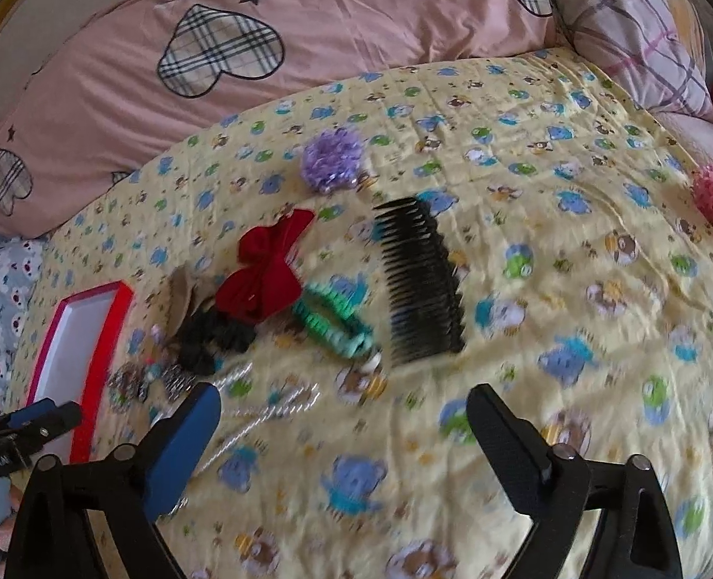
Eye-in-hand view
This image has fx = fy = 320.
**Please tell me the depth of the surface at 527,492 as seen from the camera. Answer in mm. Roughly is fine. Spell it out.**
sixty-two millimetres

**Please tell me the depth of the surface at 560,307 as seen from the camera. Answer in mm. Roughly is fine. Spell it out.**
one hundred seventy-one millimetres

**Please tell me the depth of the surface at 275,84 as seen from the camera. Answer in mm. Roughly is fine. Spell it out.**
four hundred sixteen millimetres

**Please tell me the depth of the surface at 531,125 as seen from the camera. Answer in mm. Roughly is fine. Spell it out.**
two hundred ninety millimetres

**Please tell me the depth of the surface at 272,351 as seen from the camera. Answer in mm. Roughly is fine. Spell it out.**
two hundred twenty-five millimetres

